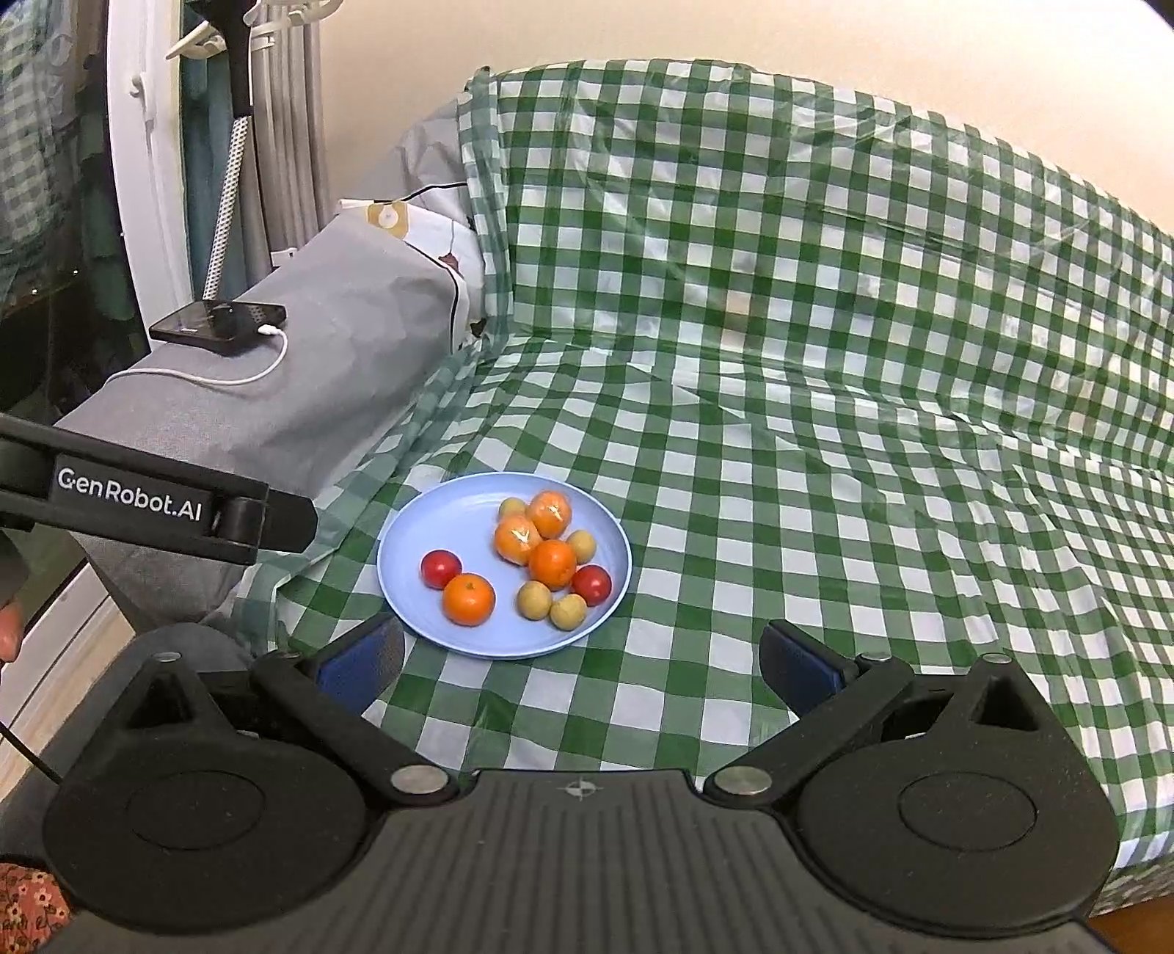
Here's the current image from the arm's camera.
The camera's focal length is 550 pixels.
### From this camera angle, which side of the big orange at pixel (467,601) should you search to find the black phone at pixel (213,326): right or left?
Left.

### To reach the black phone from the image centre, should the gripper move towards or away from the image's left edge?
Towards.

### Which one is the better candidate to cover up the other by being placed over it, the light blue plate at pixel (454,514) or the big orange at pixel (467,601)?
The light blue plate.

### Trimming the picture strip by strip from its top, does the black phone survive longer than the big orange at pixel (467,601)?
No.

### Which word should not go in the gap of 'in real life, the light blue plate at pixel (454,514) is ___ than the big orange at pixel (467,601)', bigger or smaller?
Smaller.

